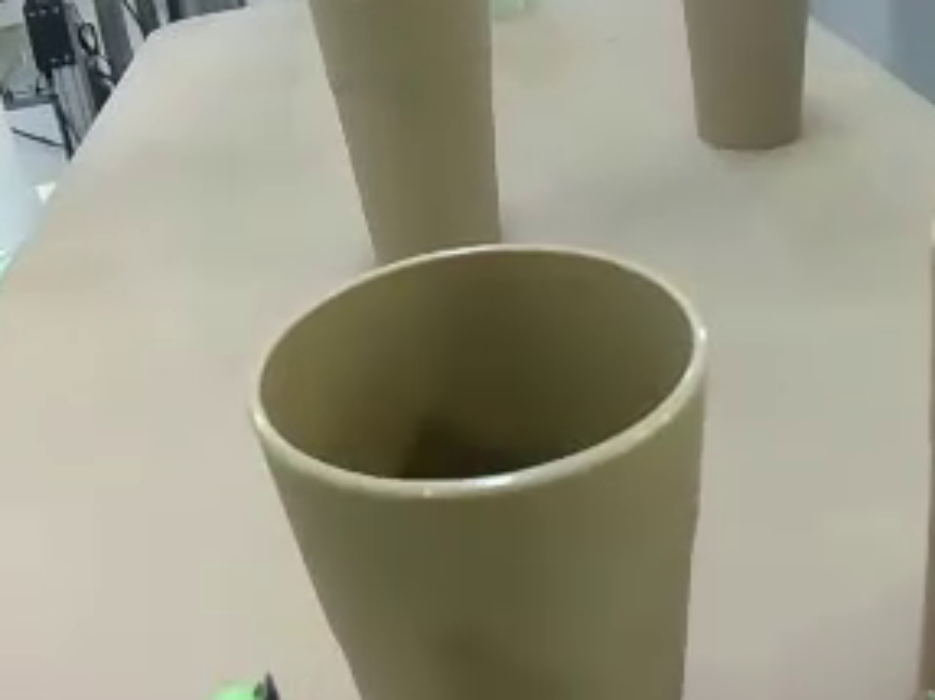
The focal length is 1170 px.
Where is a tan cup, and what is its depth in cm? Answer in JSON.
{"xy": [480, 418], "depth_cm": 27.5}
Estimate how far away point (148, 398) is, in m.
0.54
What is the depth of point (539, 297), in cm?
26.0
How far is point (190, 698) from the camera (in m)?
0.37
